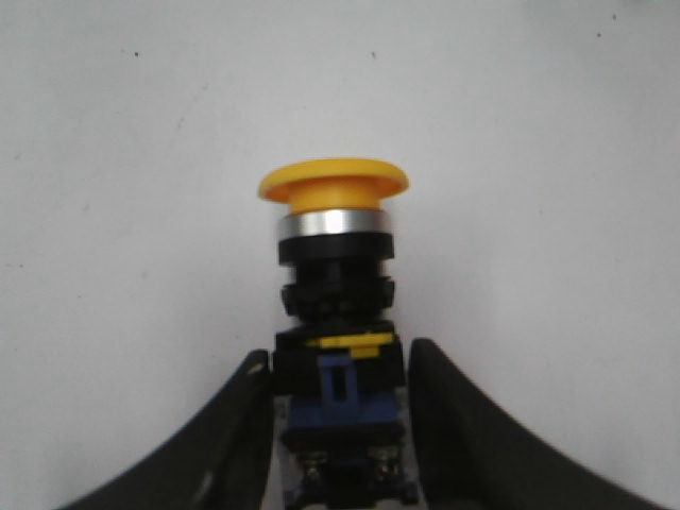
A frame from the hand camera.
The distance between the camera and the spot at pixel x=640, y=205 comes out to 16.4 centimetres.
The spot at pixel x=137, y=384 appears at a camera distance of 15.5 centimetres.
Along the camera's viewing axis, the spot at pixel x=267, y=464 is 7.1 centimetres out.
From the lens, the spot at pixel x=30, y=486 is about 15.2 centimetres away.
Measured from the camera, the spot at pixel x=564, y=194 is 16.3 centimetres away.
